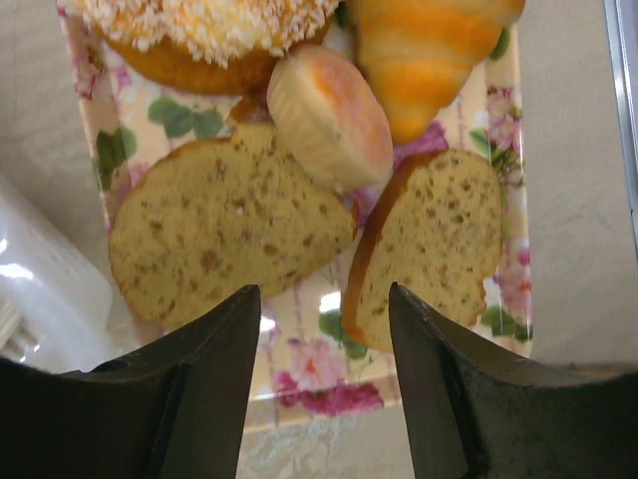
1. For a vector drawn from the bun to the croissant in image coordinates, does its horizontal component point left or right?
Right.
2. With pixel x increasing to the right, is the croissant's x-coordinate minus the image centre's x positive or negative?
Positive.
